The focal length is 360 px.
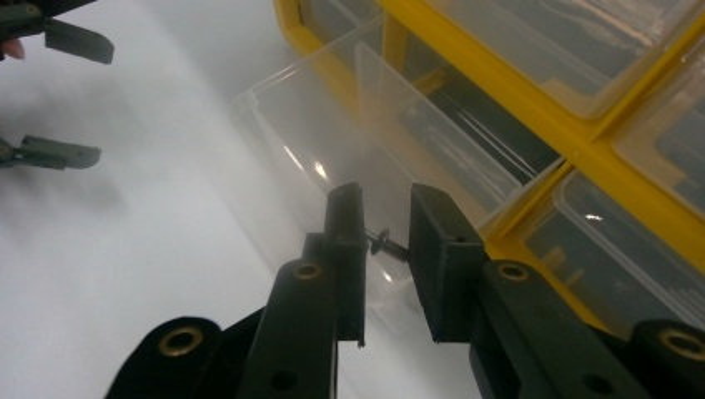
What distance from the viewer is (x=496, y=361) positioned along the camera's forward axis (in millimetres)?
68

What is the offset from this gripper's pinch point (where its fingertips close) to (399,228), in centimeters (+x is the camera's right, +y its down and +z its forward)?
(2.5, 1.1, 13.8)

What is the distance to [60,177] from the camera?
10.94 inches

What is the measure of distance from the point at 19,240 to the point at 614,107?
359 millimetres

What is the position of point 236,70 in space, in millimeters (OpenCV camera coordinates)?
(-102, -116, 322)

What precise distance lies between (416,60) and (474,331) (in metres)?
0.205

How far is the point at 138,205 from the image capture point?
0.265 meters

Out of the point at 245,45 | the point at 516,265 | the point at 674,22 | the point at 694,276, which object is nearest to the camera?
the point at 516,265

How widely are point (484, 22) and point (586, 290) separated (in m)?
0.146

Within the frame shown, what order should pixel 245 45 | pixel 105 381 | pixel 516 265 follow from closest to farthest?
pixel 516 265, pixel 105 381, pixel 245 45

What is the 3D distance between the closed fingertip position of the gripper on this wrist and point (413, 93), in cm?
9.3

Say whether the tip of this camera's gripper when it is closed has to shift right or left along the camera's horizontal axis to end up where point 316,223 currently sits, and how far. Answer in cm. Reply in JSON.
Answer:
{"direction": "left", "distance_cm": 3.3}

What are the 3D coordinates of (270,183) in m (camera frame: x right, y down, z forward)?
(-0.060, -0.012, 0.270)

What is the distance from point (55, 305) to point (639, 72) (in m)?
0.329

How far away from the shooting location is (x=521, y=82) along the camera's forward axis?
15.1 cm

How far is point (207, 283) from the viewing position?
239mm

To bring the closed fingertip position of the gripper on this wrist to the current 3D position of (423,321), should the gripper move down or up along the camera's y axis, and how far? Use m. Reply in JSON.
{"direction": "down", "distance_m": 0.067}

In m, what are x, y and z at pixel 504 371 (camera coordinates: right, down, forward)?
(0.028, 0.031, 0.065)

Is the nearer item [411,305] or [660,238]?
[660,238]

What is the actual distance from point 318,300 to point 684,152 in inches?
4.98

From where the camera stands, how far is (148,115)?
30.3 centimetres

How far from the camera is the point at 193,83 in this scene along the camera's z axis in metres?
0.317

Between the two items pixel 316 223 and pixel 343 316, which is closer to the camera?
pixel 343 316

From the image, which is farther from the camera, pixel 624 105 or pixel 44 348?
pixel 44 348

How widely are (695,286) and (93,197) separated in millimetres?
347

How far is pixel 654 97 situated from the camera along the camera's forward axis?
0.113 meters

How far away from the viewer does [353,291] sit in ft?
0.261
